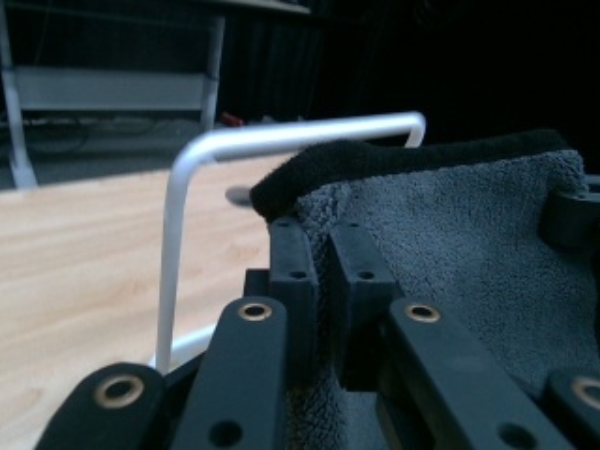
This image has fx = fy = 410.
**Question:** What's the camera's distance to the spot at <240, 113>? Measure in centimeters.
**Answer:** ~238.8 centimeters

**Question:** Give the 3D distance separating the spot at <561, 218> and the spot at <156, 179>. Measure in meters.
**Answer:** ~0.411 meters

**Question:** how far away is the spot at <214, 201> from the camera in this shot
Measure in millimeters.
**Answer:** ~464 millimeters

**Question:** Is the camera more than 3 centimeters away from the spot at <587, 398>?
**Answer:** yes

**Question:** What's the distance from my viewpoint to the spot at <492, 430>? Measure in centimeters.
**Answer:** ~4.8 centimeters

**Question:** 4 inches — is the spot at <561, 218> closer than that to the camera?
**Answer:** no

